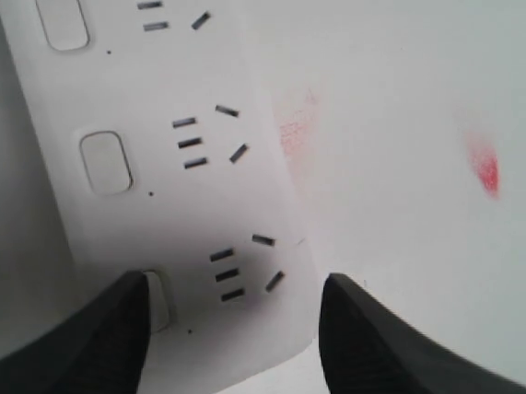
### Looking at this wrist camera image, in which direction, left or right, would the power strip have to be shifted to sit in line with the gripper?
right

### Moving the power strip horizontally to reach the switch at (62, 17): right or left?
left

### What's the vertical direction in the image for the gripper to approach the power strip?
up

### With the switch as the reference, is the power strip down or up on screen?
down

